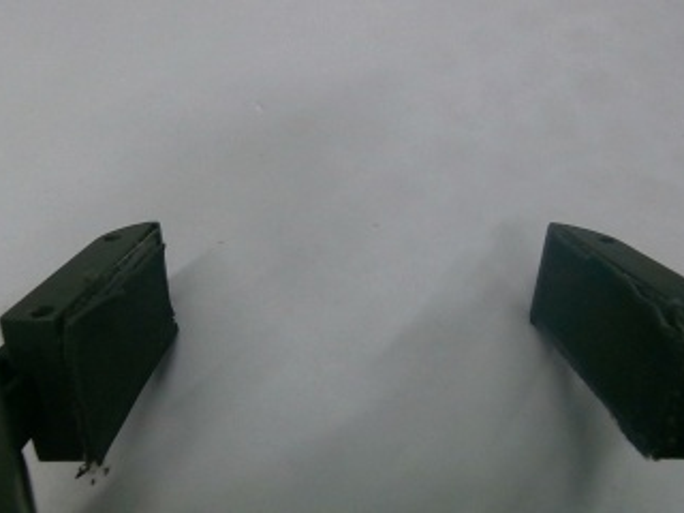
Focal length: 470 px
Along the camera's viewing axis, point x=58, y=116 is 0.122 metres out.
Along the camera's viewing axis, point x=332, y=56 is 0.135 metres out.
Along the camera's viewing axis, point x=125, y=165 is 0.116 metres out.
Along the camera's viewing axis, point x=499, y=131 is 0.127 metres out.
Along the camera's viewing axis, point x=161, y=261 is 0.085 metres out.
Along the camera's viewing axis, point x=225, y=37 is 0.136 metres out.
